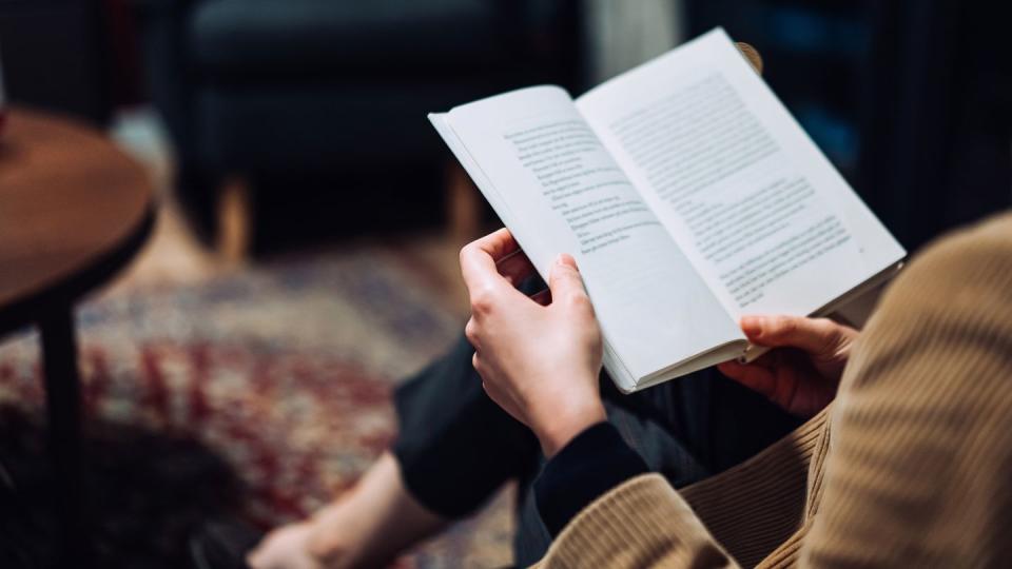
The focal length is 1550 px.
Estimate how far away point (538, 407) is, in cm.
76.9
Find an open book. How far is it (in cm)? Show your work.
Position in the image: (674, 205)
Endpoints: (429, 117), (880, 281)
Apparent size = √((880 − 429)² + (281 − 117)²) = 480 px
Physical size ≈ 28.9 cm
Distance from the camera = focal length × physical size / apparent size = 1550 × 28.9 / 480 = 93.3 cm
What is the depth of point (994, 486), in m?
0.666
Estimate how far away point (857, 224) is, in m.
0.968
